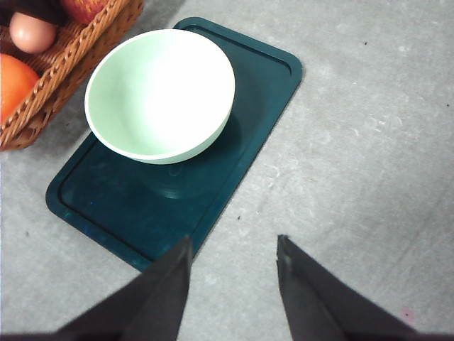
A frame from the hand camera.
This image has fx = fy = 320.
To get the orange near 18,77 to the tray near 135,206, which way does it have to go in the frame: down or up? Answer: down
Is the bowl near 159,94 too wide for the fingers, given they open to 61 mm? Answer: yes
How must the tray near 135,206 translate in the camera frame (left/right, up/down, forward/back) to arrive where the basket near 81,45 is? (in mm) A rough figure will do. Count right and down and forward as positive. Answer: [-53, -155, 4]
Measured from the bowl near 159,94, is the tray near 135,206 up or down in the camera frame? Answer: down
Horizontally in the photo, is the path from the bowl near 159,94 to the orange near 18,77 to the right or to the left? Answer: left
